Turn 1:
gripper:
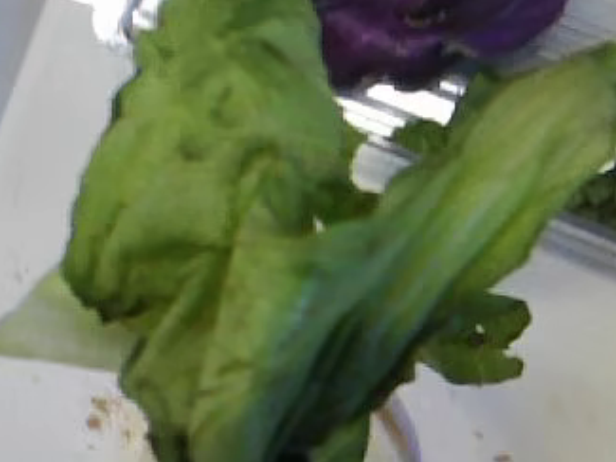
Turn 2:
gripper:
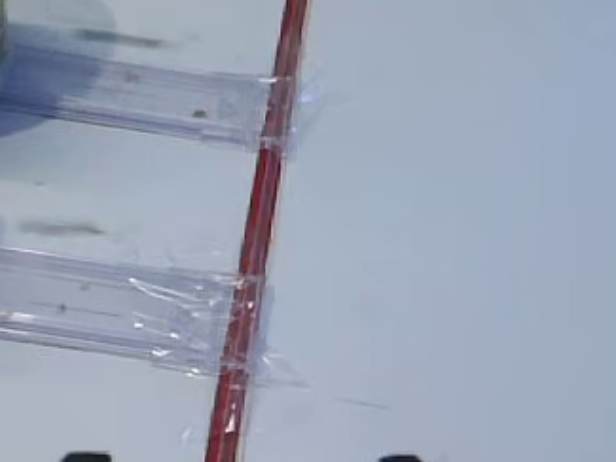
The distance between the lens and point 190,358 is 322 mm.
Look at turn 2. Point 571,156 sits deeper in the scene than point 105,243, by 57 mm.
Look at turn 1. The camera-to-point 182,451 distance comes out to 106 mm.
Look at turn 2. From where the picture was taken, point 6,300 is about 327 mm away.
